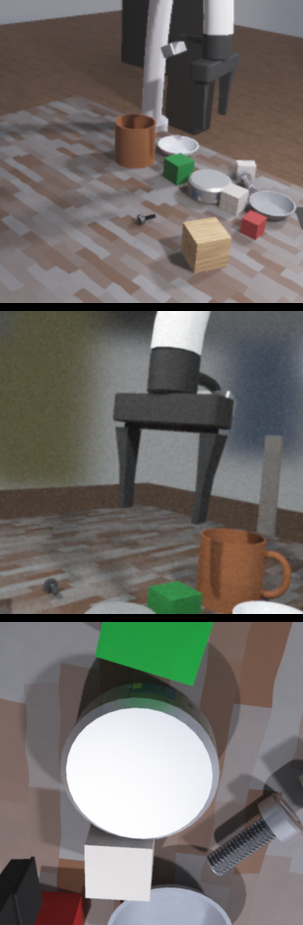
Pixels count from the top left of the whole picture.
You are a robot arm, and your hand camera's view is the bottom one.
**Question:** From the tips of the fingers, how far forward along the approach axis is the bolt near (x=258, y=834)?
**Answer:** I'd say 13 cm.

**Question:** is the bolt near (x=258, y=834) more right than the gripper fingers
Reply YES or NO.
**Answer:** YES

